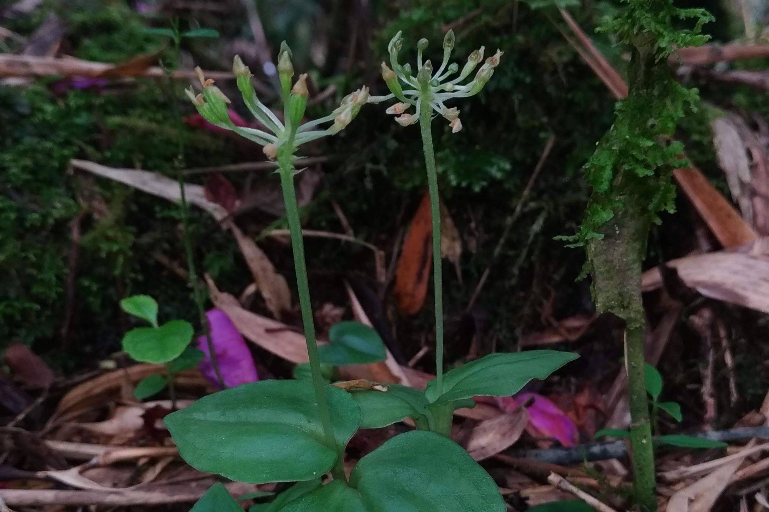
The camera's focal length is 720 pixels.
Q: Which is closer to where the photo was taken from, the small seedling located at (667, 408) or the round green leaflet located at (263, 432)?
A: The round green leaflet sits closer.
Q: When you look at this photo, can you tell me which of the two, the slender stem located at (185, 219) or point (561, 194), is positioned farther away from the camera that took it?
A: That would be point (561, 194).
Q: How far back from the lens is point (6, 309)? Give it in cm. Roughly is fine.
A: I'd estimate 32 cm.
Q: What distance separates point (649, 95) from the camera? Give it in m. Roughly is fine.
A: Its depth is about 0.22 m.
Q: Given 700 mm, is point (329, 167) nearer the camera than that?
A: Yes
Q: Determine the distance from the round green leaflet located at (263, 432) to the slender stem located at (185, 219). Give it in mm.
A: ~116 mm
